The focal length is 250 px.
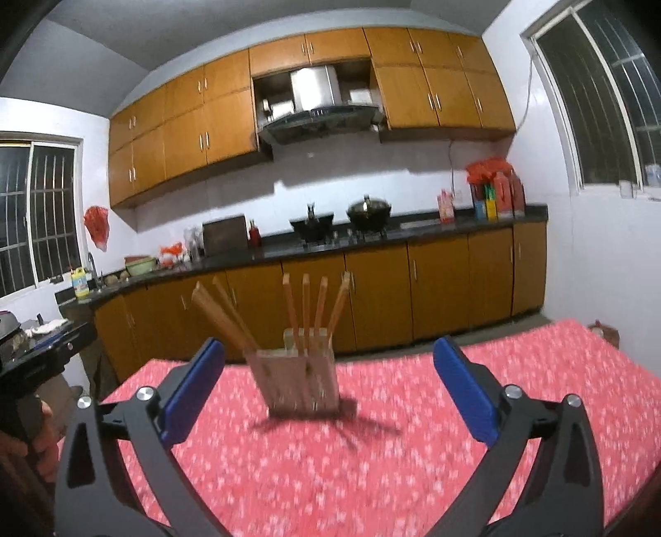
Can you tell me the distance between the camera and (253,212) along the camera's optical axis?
79.33 inches

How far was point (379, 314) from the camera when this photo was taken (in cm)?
155.0

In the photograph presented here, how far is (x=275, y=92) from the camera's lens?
1.740m

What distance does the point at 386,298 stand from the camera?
1524mm

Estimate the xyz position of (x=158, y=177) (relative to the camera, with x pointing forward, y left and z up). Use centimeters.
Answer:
(161.6, 138.5, 74.6)

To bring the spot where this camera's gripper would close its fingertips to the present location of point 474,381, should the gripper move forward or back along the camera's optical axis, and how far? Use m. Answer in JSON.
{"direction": "back", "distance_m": 0.057}

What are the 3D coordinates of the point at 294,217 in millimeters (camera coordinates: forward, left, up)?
(2008, 283, 416)

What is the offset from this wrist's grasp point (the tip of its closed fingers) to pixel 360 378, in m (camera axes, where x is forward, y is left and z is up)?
(0.346, -0.061, -0.182)

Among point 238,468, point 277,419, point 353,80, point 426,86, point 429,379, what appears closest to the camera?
point 238,468

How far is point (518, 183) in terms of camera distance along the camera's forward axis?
150.8cm

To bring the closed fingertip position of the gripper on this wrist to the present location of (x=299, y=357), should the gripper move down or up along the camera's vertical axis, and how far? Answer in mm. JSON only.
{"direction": "down", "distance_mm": 87}

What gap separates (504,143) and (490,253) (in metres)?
1.125

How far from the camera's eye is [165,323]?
1.647m

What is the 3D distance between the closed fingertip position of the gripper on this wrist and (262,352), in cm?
25.8

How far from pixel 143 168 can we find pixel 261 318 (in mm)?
1633

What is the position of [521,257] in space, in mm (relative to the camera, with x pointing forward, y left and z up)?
(1412, -1347, 87)

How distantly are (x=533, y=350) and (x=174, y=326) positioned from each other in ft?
6.781

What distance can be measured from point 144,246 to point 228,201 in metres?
1.118

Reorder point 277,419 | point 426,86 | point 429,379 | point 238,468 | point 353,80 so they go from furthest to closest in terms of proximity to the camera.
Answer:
point 353,80
point 426,86
point 429,379
point 277,419
point 238,468

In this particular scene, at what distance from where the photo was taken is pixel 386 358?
155.2cm

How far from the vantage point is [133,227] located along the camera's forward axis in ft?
6.710

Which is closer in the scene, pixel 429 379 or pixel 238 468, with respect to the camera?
pixel 238 468

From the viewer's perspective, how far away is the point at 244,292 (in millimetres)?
1549

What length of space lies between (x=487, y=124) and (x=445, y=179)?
626mm

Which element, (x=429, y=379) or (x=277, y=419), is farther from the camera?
(x=429, y=379)

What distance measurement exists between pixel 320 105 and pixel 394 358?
5.585 ft
